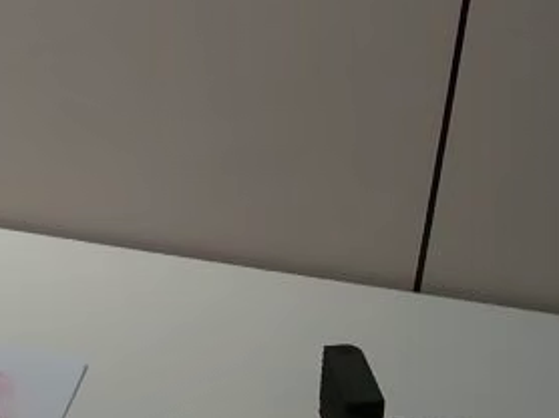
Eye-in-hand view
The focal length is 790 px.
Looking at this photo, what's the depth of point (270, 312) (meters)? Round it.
0.51 m
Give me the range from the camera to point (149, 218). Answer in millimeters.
567 mm
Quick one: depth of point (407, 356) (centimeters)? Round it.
49 cm
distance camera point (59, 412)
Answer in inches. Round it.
16 in
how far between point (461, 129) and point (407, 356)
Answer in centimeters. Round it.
14 cm
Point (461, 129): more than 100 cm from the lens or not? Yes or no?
no
